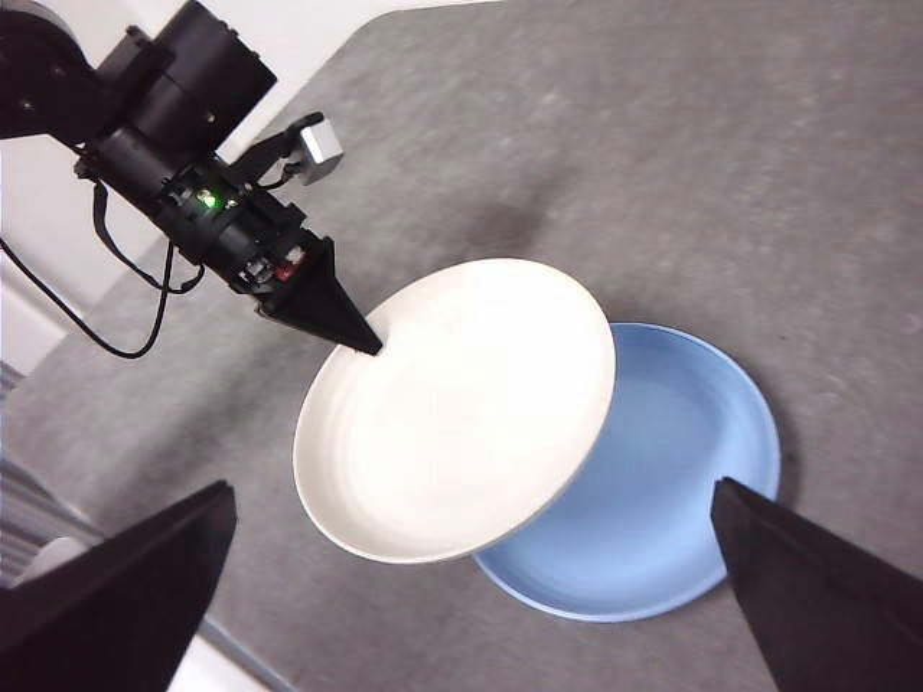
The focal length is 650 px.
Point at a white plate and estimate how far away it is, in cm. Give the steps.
Pixel: (437, 440)
Endpoints: (330, 537), (581, 287)
Size in pixels = √((581 − 330)² + (537 − 287)²) = 354 px
True size ≈ 19.6 cm
Distance = focal length × true size ÷ size in pixels = 650 × 19.6 ÷ 354 = 36.0 cm
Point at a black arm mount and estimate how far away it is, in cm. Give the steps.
Pixel: (146, 118)
Endpoints: (156, 224), (264, 65)
Size in pixels = √((264 − 156)² + (224 − 65)²) = 192 px
True size ≈ 10.8 cm
Distance = focal length × true size ÷ size in pixels = 650 × 10.8 ÷ 192 = 36.6 cm
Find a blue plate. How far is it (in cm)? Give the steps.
Pixel: (623, 548)
Endpoints: (569, 617), (726, 355)
Size in pixels = √((726 − 569)² + (617 − 355)²) = 305 px
True size ≈ 18.1 cm
Distance = focal length × true size ÷ size in pixels = 650 × 18.1 ÷ 305 = 38.6 cm
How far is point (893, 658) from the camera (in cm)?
7.6
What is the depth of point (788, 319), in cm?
43.3
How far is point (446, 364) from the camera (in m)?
0.414
